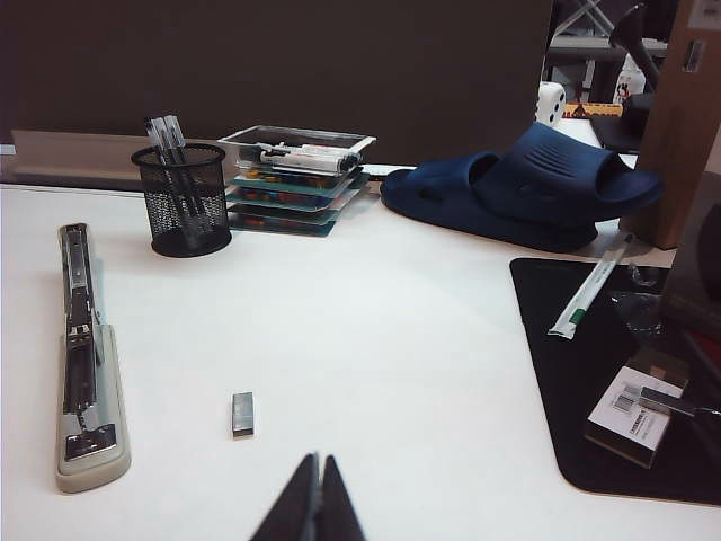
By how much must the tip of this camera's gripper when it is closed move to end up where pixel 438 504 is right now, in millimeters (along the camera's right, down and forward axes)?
(47, 89, 179)

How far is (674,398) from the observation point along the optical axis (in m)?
0.314

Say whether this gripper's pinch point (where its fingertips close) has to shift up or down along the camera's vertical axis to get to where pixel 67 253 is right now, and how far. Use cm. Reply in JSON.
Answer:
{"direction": "up", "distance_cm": 5.1}

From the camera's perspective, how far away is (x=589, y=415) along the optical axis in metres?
0.331

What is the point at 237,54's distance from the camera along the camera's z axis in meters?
0.725

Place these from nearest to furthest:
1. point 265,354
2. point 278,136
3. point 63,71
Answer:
1. point 265,354
2. point 278,136
3. point 63,71

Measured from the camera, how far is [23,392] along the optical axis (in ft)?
1.148

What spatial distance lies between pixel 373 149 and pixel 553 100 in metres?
0.508

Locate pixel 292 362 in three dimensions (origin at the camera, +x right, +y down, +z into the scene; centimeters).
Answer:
(-5.5, 7.0, 38.1)

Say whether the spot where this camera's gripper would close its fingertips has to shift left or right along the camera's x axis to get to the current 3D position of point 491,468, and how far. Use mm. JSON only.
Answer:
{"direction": "right", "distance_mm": 81}

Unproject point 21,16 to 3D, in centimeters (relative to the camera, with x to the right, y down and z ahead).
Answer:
(-50.8, -37.2, 75.0)

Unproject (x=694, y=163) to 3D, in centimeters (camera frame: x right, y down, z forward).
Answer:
(32.6, -10.4, 51.2)

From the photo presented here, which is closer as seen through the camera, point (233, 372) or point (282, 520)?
point (282, 520)

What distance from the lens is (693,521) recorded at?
0.266m

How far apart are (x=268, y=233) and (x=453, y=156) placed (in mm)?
314

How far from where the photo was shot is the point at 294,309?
0.445m

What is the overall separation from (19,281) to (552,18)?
670mm

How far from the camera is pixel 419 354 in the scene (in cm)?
39.1

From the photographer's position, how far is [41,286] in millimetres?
479

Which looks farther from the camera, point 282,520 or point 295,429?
point 295,429

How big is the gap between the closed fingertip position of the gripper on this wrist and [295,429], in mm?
237

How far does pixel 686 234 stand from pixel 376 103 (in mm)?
458

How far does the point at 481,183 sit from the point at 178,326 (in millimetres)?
346

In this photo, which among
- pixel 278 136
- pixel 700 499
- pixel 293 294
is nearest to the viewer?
pixel 700 499

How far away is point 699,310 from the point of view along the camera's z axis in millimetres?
397

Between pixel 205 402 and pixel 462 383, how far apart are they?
0.176m
